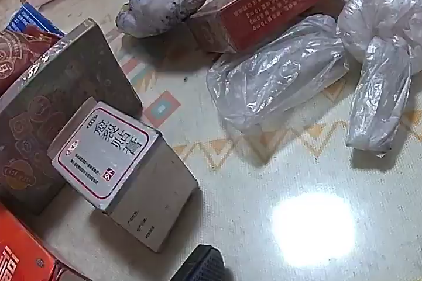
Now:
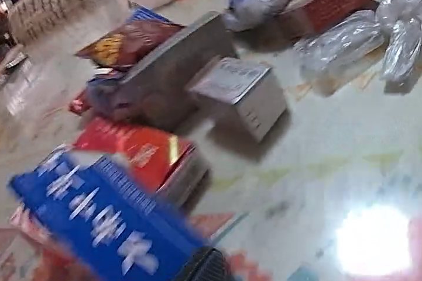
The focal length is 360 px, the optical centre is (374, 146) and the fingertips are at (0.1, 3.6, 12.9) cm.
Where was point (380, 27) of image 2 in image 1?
[343, 45]
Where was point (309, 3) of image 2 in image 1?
[232, 4]
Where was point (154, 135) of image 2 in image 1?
[16, 232]
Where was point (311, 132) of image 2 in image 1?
[236, 240]
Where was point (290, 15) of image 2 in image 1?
[205, 20]
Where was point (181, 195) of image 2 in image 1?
out of view
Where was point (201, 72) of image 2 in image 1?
[67, 127]
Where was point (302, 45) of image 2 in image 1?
[221, 73]
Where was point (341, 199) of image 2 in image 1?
out of view
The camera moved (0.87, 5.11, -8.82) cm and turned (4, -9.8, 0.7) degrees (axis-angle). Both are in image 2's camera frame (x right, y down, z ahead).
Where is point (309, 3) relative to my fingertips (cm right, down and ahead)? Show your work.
Same point in image 1: (232, 4)
Lens distortion: noticeable, but triangulation still works here
With the camera's turn undone = (232, 4) rotated by (-4, 9.8, -0.7) degrees = (300, 40)
Disparity in y = 40 - 3 = 37 px
Pixels from centre = 40 - 146 = -106 px
Depth = (focal length · move down - pixels from centre · move ahead) / disparity = (360 · 5.11 - (-106) · (-8.82)) / 37 = (1839.6 - 934.92) / 37 = 904.68 / 37 = 24.5 cm
Right of the camera ≈ -4.7 cm
Down from the camera ≈ -10.4 cm
Offset = (right, down, depth) - fingertips = (-4.7, -10.4, 24.5) - (0.1, 3.6, 12.9) = (-4.8, -14.0, 11.6) cm
Between the fingers? no
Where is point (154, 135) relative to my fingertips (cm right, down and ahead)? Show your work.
Same point in image 1: (16, 232)
Lens distortion: too large to triangulate
Estimated depth ≈ 19.6 cm
Right of the camera ≈ -13.8 cm
Down from the camera ≈ -0.6 cm
Offset = (right, down, depth) - fingertips = (-13.8, -0.6, 19.6) - (0.1, 3.6, 12.9) = (-13.9, -4.2, 6.7) cm
Between the fingers? no
